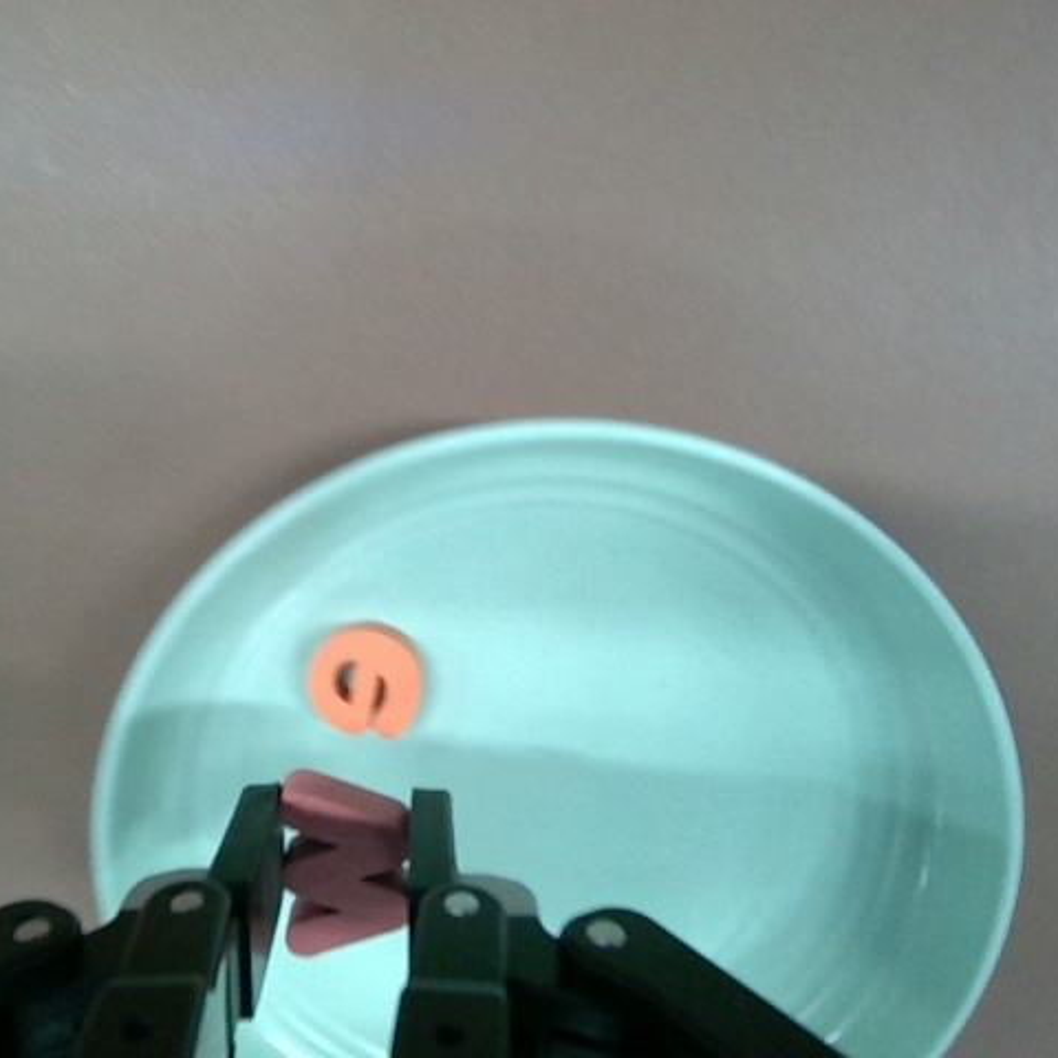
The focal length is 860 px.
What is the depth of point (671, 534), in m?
0.183
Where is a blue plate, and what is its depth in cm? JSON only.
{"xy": [713, 715], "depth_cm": 19.6}
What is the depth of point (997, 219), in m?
0.176
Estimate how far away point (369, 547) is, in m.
0.185
